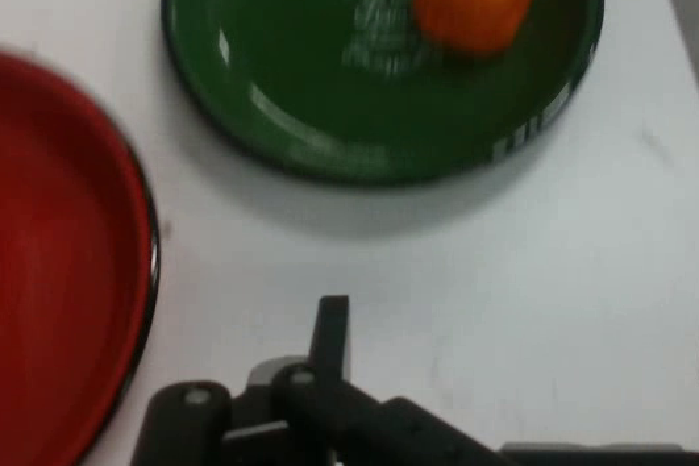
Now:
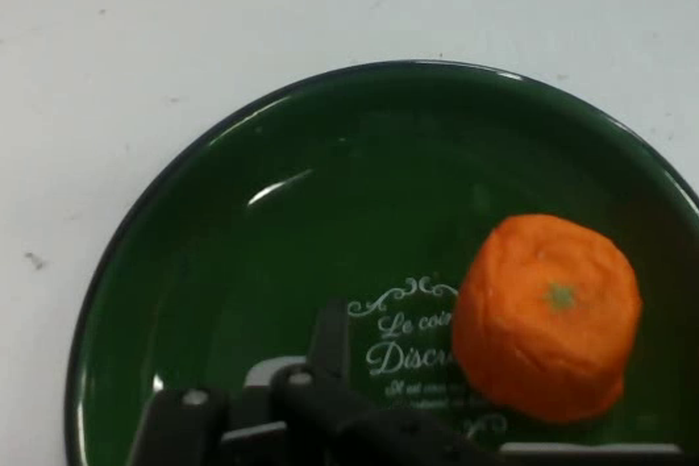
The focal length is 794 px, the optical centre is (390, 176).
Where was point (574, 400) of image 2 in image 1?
[487, 19]
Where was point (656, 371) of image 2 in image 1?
[544, 25]
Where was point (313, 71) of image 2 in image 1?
out of view
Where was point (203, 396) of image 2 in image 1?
on the gripper
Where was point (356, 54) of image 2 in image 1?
out of view
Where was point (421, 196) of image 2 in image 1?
out of view
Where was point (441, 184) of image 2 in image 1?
out of view
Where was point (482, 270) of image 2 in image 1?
out of view
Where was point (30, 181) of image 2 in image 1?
out of view
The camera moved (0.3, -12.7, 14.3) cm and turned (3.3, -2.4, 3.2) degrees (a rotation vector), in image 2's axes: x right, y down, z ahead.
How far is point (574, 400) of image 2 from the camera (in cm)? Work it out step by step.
Same point in image 1: (487, 19)
Lens distortion: small
With the camera's turn undone = (487, 19) rotated by (-3.3, 2.4, -3.2) degrees = (512, 59)
Shift in y = 59 - 400 = -341 px
Pixels from centre = 59 - 176 = -117 px
Depth = (focal length × move down - pixels from centre × move ahead) / shift = (794 × (-12.7) - (-117) × 14.3) / (-341) = (-10083.8 - (-1673.1)) / (-341) = -8410.7 / (-341) = 24.7 cm
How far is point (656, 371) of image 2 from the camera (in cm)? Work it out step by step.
Same point in image 1: (544, 25)
Lens distortion: small
With the camera's turn undone = (544, 25) rotated by (-3.3, 2.4, -3.2) degrees = (570, 62)
Shift in y = 62 - 371 = -309 px
Pixels from centre = 62 - 176 = -114 px
Depth = (focal length × move down - pixels from centre × move ahead) / shift = (794 × (-12.7) - (-114) × 14.3) / (-309) = (-10083.8 - (-1630.2)) / (-309) = -8453.6 / (-309) = 27.4 cm
